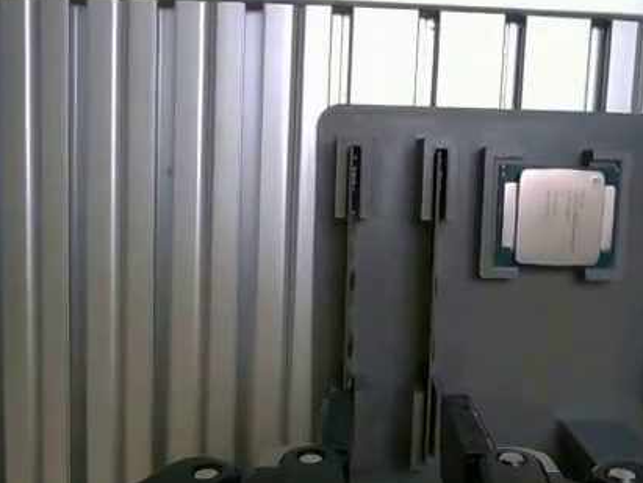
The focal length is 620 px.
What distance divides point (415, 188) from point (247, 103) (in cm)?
8.6

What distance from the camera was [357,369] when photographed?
286mm

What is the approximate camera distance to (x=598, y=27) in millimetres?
277

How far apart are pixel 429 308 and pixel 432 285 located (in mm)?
12

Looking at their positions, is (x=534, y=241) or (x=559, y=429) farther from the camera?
(x=559, y=429)

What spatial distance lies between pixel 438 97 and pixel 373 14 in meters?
0.05

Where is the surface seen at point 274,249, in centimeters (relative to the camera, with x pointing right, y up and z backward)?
(-2.2, -0.4, -28.9)

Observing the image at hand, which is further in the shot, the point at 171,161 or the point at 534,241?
the point at 171,161

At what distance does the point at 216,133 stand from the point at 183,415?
0.14m

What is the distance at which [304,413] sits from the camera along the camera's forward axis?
0.30m

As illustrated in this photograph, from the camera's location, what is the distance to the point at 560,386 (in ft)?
0.93

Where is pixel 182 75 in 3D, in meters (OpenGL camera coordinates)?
(-0.064, 0.076, -0.283)

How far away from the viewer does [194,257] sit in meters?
0.29

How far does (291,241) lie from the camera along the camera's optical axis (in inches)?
11.36

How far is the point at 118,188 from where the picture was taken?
290 millimetres

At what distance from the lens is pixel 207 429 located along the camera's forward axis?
29.8 centimetres

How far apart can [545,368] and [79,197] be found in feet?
0.76

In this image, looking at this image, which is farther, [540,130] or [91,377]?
[91,377]

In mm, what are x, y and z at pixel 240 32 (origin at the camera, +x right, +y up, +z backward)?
(-37, 96, -281)

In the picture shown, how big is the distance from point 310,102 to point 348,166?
0.146ft

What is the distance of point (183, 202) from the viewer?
289mm
